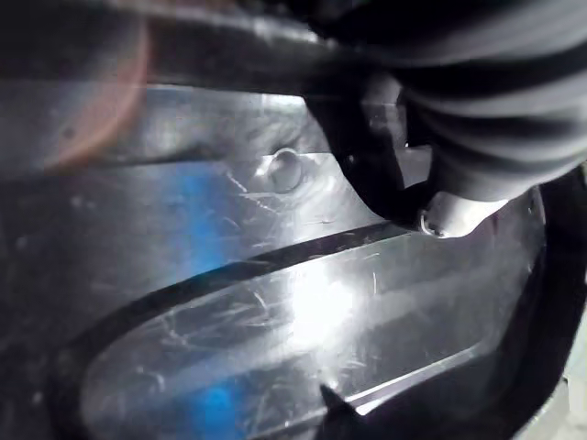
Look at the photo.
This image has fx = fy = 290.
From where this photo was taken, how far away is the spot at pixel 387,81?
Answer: 8.8 centimetres
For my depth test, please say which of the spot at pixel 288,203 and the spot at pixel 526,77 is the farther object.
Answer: The spot at pixel 288,203
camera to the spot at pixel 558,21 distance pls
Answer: 7.6 centimetres
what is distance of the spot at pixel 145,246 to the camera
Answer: 7.4 centimetres
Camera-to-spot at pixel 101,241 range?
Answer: 7.0 centimetres
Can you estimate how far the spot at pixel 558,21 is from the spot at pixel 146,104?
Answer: 11.2 centimetres
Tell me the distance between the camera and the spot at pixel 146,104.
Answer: 7.0 centimetres
